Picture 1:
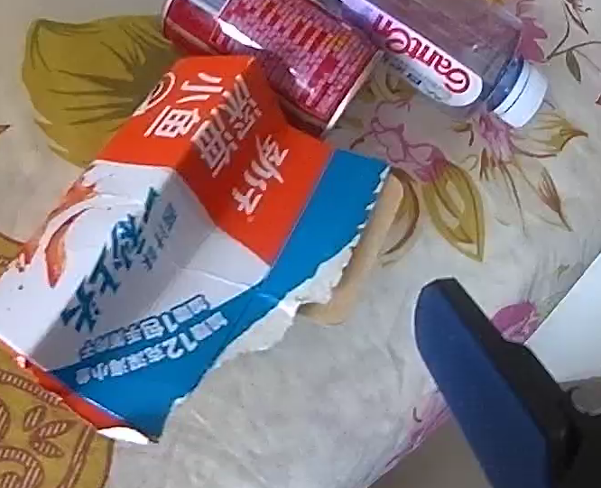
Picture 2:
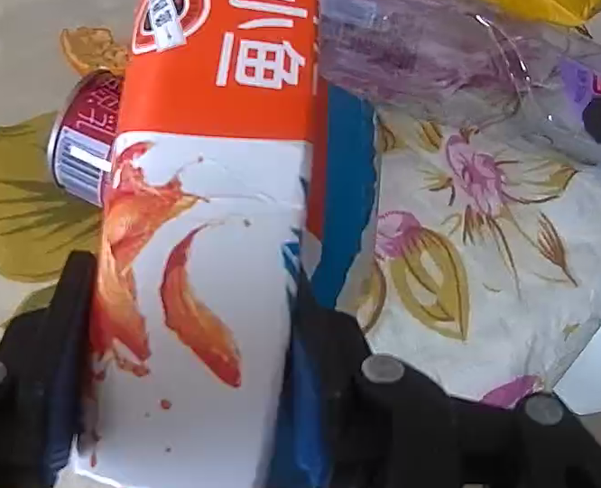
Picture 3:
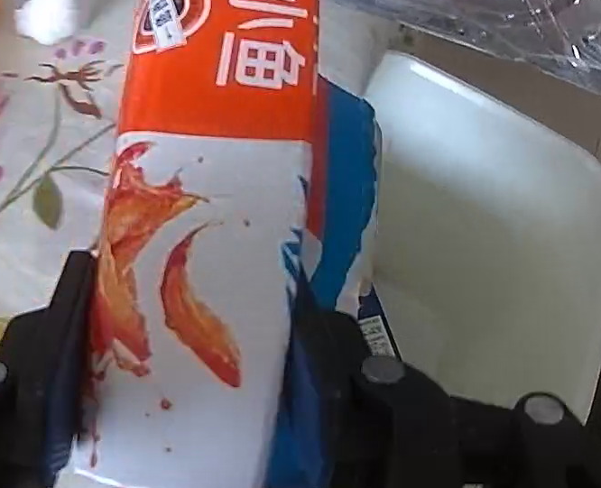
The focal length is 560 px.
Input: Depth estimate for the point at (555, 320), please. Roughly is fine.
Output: Around 37 centimeters
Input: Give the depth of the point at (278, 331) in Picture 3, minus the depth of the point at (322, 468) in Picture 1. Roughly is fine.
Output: -10 centimeters
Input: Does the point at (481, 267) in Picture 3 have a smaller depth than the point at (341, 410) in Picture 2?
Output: No
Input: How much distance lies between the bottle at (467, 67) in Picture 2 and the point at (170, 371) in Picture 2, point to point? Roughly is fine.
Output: Around 18 centimeters
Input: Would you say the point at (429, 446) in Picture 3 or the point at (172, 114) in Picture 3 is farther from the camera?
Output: The point at (172, 114) in Picture 3
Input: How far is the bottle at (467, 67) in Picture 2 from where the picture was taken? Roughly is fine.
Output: Around 22 centimeters
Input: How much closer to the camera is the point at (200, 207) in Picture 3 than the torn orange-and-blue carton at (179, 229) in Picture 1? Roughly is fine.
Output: 7 centimeters
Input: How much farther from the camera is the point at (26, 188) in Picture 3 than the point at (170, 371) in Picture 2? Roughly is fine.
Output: 12 centimeters
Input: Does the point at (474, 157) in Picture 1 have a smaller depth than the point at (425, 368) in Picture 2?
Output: No
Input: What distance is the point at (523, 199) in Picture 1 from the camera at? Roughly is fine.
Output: Around 28 centimeters
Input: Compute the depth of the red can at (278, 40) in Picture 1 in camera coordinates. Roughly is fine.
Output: Around 20 centimeters
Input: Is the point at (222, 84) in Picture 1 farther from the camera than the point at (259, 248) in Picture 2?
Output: Yes
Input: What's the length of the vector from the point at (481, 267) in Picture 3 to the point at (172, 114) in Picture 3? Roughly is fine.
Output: Around 41 centimeters
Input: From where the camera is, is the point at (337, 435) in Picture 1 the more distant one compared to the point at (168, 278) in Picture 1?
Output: Yes
